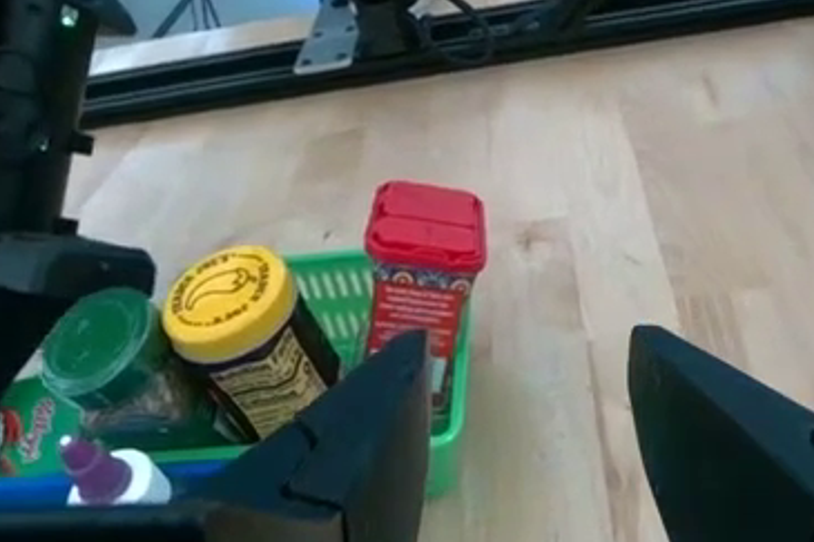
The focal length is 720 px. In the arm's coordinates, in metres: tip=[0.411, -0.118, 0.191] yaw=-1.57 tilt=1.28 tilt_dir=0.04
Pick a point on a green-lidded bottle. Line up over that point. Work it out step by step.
Green-lidded bottle: at (99, 342)
Where the gripper would land: below the picture
Error right in the picture ≈ -0.152 m
Error up in the picture ≈ 0.103 m
Picture right, in the arm's axes = (cos(yaw), sin(yaw)) = (cos(-1.57), sin(-1.57)) = (0.001, -1.000)
Picture up, in the arm's axes = (-sin(yaw), cos(yaw)) = (1.000, 0.001)
Move = error right × picture right + error up × picture up = -0.152 × (0.001, -1.000) + 0.103 × (1.000, 0.001) = (0.103, 0.152) m
Goal = tip + move = (0.411, -0.118) + (0.103, 0.152) = (0.514, 0.034) m
Distance to move = √(0.103² + 0.152²) = 0.184 m
Lined up before the move (within 0.02 m)? 0.184 ≥ 0.02, so no
